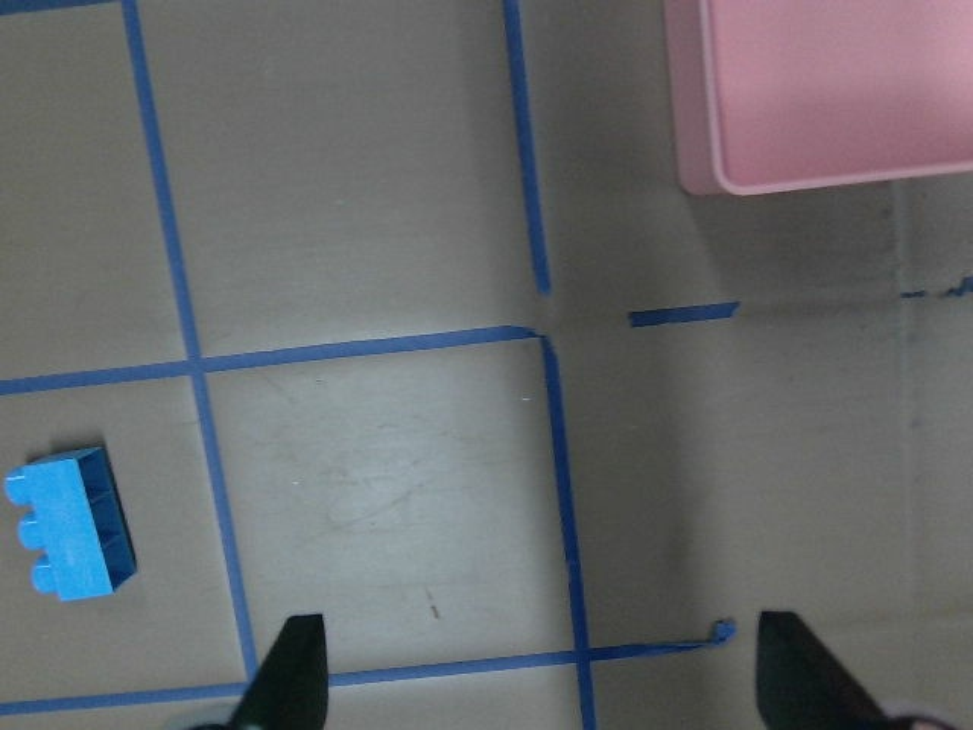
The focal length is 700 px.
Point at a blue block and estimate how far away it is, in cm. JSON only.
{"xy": [70, 525], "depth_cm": 46.4}
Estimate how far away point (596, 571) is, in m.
0.503
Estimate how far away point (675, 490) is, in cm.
49.4
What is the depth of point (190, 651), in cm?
51.0
